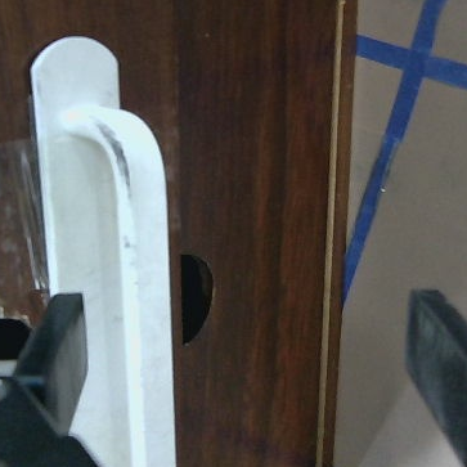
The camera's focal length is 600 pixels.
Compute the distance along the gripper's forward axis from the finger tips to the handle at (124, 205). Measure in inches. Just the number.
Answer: 0.3
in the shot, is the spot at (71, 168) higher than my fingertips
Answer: yes
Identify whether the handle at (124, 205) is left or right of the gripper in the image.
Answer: left
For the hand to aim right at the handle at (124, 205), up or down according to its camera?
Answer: up
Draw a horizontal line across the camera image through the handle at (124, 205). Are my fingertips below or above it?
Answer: below
